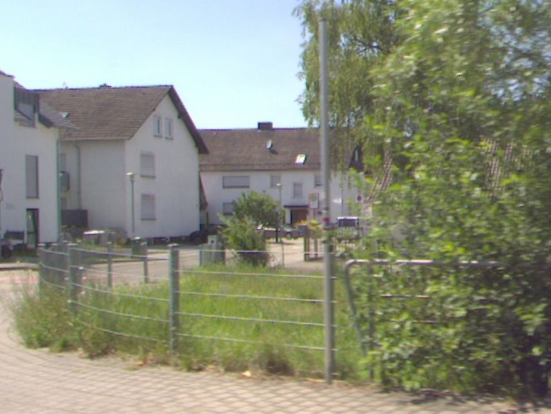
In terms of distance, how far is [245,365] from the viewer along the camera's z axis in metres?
7.87

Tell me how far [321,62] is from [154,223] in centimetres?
3678

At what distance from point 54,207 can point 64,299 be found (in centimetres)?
4236

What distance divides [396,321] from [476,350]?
0.95 metres

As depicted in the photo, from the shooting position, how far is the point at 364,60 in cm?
2549

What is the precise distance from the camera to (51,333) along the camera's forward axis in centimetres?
1072

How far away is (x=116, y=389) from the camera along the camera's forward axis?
24.3 feet

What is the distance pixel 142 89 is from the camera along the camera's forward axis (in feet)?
210

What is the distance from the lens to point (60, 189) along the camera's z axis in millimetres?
52359

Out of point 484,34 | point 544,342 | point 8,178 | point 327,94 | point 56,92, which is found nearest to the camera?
point 484,34

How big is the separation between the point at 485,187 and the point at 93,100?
58980 millimetres

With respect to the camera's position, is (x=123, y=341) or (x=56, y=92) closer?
(x=123, y=341)

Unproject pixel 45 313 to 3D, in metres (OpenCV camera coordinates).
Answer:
(-2.64, 1.24, 10.98)

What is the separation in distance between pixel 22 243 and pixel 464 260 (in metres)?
45.3

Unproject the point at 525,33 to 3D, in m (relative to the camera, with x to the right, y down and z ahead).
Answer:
(1.78, -1.21, 5.82)

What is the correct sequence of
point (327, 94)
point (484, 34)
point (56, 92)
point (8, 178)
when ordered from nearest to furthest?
point (484, 34) < point (327, 94) < point (8, 178) < point (56, 92)

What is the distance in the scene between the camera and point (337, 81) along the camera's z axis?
83.9ft

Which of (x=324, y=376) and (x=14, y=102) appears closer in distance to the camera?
(x=324, y=376)

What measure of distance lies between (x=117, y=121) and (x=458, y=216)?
180 ft

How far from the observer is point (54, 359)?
9443mm

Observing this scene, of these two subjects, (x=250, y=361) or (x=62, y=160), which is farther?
(x=62, y=160)

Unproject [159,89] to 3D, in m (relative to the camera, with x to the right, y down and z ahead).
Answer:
(-7.67, -7.91, 63.23)

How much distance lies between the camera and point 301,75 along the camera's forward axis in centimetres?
2676
